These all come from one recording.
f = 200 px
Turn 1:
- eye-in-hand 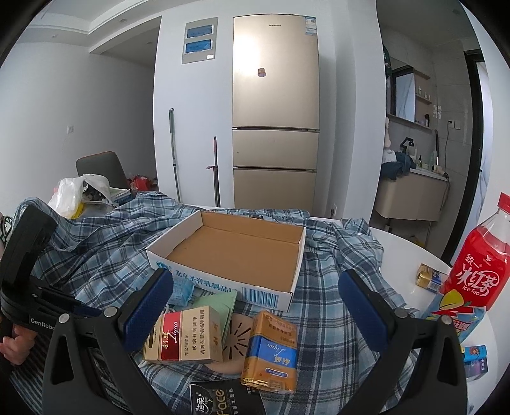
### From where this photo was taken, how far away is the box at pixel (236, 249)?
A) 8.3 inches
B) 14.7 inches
B

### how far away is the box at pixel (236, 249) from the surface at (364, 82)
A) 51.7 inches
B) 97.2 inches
A

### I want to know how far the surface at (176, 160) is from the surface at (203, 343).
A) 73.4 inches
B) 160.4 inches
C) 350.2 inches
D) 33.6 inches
A

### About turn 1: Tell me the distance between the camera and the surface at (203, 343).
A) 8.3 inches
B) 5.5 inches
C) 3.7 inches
B

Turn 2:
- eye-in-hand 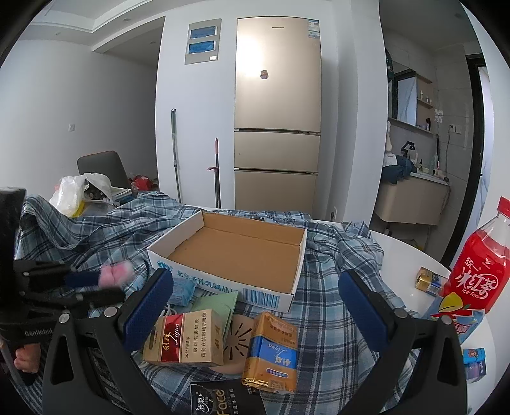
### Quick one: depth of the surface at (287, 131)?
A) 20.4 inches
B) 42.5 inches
B

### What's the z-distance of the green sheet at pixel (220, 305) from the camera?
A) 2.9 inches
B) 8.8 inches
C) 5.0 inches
B

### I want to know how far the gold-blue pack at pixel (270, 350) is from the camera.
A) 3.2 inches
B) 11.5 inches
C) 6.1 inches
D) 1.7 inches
C

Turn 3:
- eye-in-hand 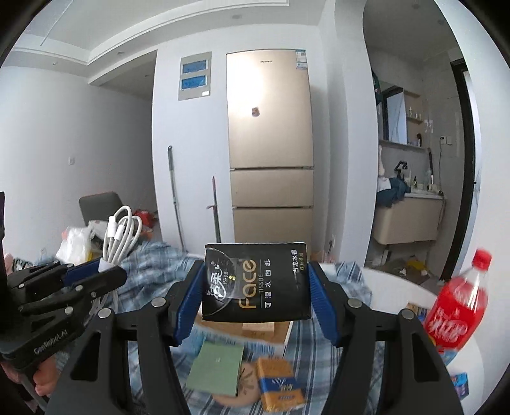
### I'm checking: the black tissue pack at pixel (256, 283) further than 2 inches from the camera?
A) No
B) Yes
B

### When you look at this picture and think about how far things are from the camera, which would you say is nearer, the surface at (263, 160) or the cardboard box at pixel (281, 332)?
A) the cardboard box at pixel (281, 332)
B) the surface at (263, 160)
A

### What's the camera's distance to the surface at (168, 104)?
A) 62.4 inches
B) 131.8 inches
A

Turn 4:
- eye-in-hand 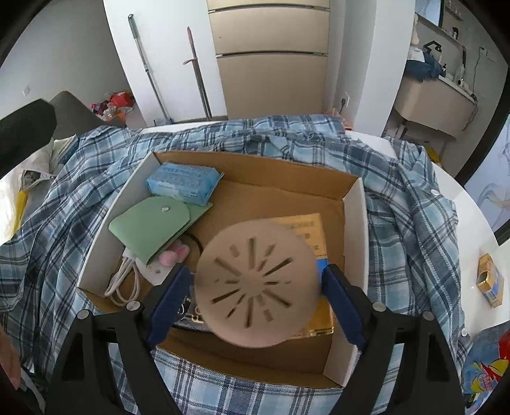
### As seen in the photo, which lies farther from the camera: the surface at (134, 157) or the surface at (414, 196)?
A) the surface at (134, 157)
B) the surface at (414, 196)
A

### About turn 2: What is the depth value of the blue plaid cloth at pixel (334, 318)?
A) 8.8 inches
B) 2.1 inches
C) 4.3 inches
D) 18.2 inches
A

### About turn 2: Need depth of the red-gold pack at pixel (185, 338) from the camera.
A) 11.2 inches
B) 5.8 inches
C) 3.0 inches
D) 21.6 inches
B

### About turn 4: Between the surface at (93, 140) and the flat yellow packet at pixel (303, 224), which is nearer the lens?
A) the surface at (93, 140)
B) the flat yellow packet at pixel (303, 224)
B

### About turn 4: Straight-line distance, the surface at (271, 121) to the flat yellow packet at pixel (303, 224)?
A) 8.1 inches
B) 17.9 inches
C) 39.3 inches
A

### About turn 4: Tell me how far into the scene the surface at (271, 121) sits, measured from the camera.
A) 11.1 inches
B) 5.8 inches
A

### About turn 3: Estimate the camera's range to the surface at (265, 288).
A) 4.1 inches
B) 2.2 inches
A

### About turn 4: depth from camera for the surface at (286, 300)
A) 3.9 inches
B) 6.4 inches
A

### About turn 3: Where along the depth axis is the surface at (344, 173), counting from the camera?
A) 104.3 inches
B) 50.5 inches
B

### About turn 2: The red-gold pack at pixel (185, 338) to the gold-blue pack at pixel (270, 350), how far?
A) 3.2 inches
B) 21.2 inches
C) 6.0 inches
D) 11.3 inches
A

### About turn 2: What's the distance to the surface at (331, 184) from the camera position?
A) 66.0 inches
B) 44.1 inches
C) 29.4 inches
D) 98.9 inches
A

